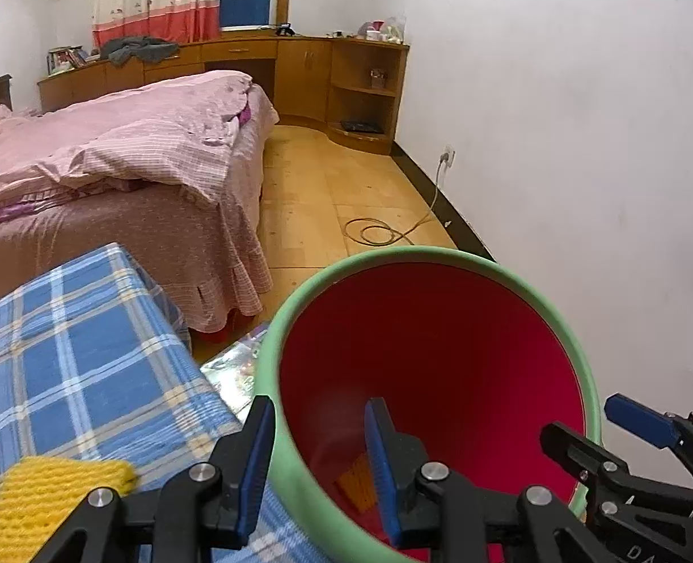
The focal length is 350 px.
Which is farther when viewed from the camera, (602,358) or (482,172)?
(482,172)

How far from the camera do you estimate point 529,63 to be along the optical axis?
2.860 ft

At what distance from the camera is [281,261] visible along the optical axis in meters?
1.245

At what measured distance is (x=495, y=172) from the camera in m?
1.169

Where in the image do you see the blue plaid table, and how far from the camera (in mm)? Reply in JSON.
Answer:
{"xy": [45, 372], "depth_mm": 176}

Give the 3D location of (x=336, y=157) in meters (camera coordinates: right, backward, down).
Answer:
(-0.060, -2.188, -0.816)

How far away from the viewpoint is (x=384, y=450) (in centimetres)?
8.4

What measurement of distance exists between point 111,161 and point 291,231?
892 mm

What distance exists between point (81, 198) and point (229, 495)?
2.629 feet

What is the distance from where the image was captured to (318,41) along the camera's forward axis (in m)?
2.232

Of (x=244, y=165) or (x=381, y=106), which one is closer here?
(x=244, y=165)

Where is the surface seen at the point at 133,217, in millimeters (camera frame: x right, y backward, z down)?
(-431, -612, -142)

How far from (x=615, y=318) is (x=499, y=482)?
642 millimetres

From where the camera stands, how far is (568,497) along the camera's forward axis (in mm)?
164

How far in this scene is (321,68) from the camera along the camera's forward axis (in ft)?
7.718

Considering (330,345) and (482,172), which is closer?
(330,345)

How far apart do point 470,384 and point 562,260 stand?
0.737 m

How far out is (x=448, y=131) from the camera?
1.506 m
